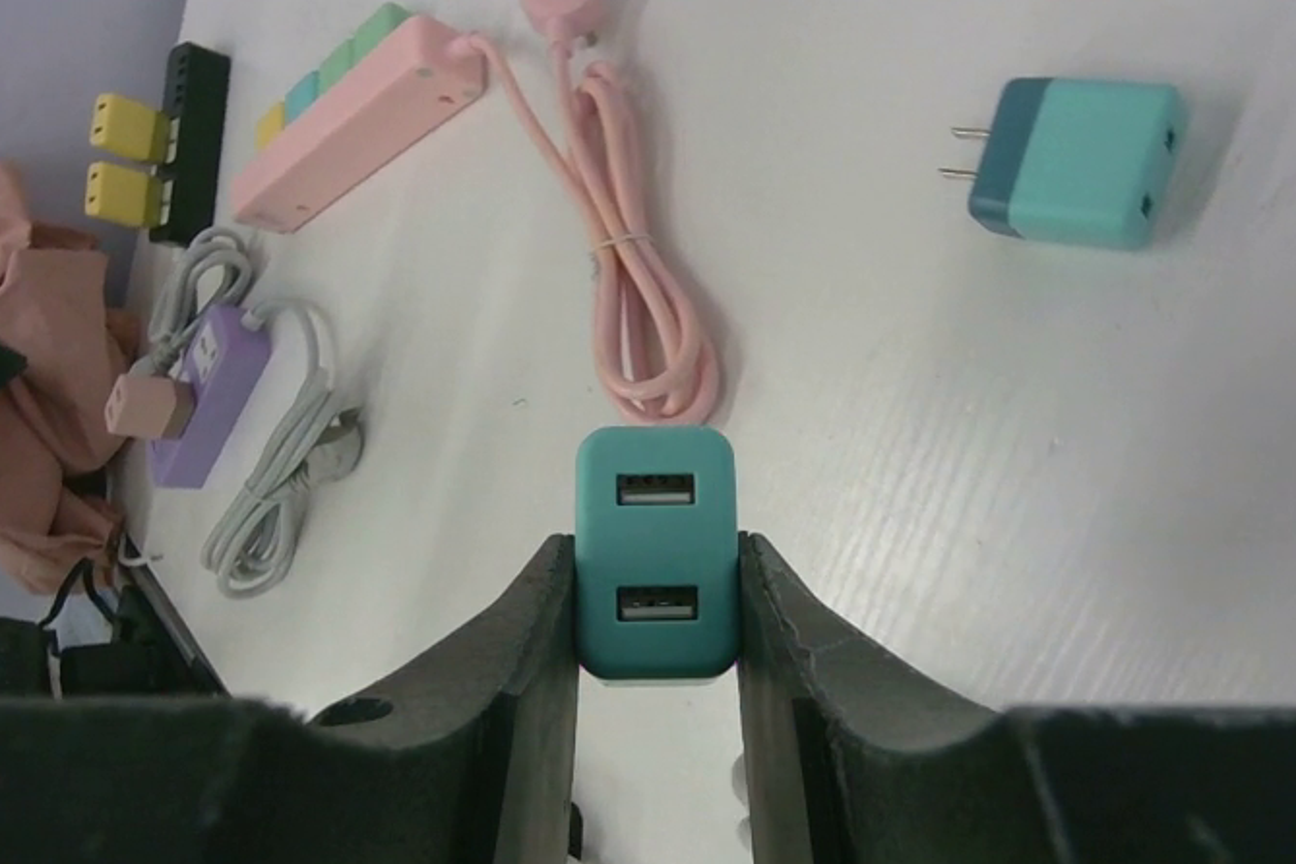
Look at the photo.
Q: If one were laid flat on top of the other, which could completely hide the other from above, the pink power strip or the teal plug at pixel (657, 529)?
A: The pink power strip
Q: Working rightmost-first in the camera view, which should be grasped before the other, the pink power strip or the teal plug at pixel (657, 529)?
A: The teal plug
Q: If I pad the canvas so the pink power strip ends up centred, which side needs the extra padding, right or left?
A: Left
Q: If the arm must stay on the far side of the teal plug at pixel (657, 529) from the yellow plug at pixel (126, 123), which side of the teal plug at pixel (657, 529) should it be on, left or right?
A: Right
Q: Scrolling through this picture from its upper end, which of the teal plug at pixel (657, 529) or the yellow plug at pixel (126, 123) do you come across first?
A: The yellow plug
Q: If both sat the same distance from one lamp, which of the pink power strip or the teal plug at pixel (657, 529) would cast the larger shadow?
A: The pink power strip
